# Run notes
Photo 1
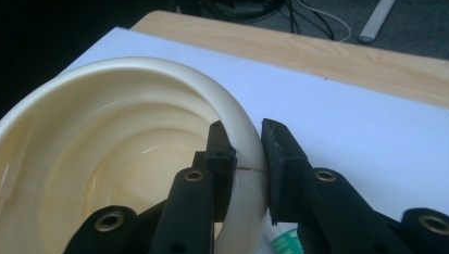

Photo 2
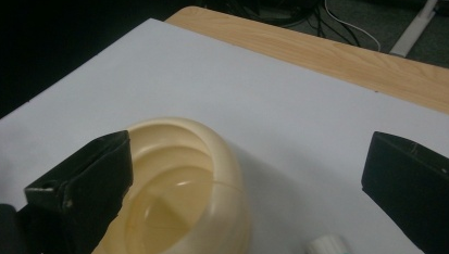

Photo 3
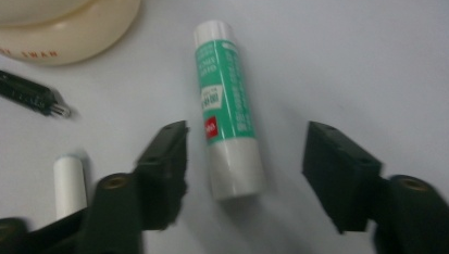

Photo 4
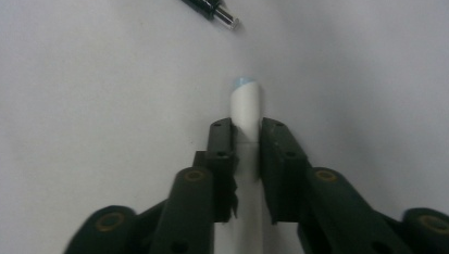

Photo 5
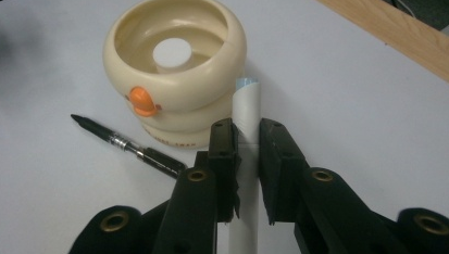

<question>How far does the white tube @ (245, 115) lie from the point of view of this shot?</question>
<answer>96 mm.</answer>
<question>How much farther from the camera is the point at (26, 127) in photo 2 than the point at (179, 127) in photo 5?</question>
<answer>138 mm.</answer>
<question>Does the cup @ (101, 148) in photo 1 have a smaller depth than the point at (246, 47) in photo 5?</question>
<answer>Yes.</answer>
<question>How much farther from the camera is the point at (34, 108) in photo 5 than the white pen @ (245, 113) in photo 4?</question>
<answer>162 mm.</answer>
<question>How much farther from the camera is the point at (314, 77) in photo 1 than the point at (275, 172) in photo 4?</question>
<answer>211 mm.</answer>
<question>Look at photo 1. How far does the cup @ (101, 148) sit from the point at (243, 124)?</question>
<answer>95 mm.</answer>
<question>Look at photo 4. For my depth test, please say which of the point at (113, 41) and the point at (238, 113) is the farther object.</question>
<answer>The point at (113, 41).</answer>
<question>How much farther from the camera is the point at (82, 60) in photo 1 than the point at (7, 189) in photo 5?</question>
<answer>196 mm.</answer>
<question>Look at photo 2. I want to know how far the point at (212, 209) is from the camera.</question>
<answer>111 mm.</answer>
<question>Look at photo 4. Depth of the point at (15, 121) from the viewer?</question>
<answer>112 mm.</answer>
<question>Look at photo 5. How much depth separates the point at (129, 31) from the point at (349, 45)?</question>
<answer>103 mm.</answer>
